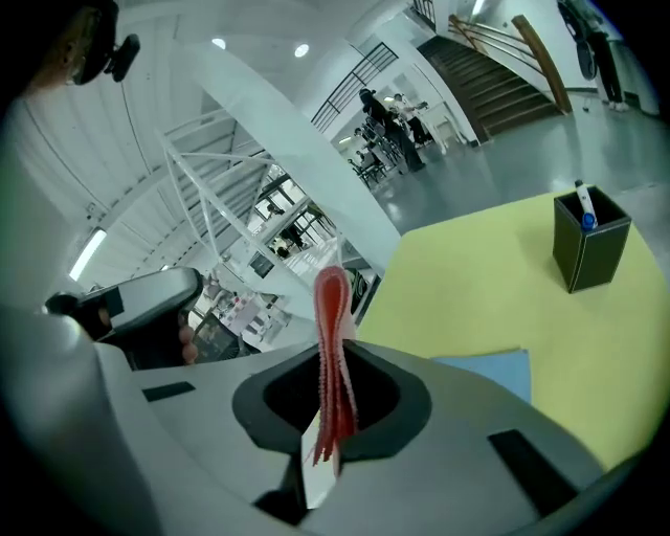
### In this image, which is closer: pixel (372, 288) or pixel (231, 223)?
Pixel (231, 223).

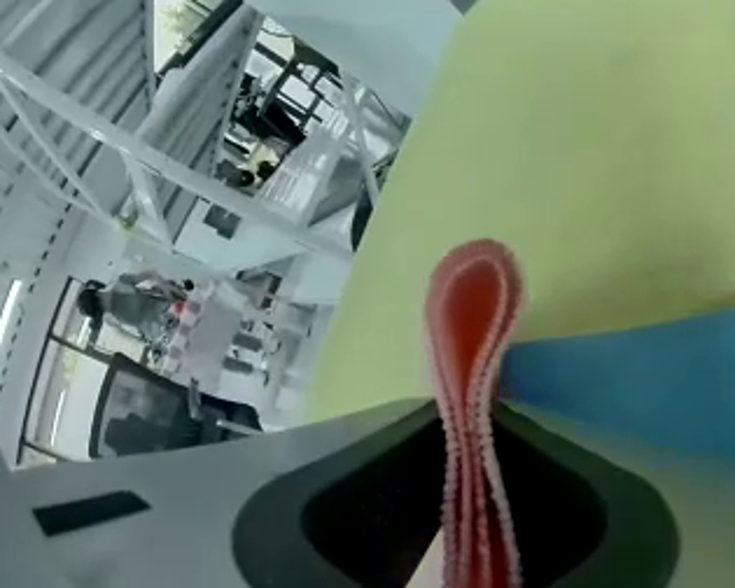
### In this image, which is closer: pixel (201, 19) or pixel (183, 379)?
Pixel (183, 379).

